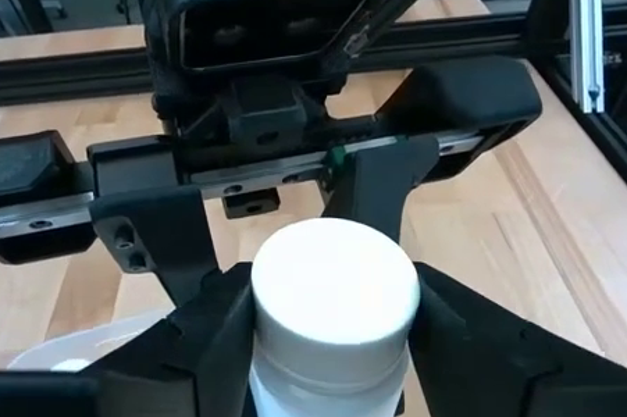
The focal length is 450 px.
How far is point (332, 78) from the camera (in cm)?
14.1
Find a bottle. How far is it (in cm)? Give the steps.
Pixel: (334, 277)
Edge pixels: (256, 334), (407, 336)
Span in the image = sqrt((407 - 256)**2 + (336 - 334)**2) = 151 px
Physical span ~ 3.1 cm
Distance = focal length * physical span / span in the image = 450 * 3.1 / 151 = 9.2 cm
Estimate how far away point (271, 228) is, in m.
0.374
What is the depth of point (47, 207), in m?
0.126
